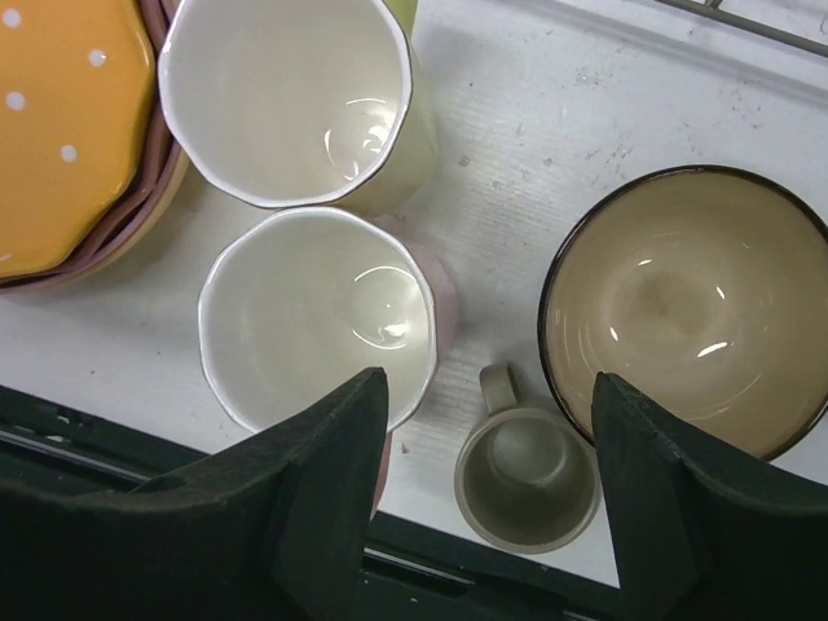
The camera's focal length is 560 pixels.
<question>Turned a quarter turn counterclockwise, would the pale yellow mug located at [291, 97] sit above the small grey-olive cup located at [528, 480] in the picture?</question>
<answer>No.</answer>
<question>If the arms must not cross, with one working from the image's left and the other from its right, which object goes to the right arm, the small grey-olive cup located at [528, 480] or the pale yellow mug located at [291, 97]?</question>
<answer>The small grey-olive cup.</answer>
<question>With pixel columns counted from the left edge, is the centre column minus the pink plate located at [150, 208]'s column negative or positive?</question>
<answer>Positive.</answer>
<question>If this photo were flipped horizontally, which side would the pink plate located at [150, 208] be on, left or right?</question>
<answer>Right.</answer>
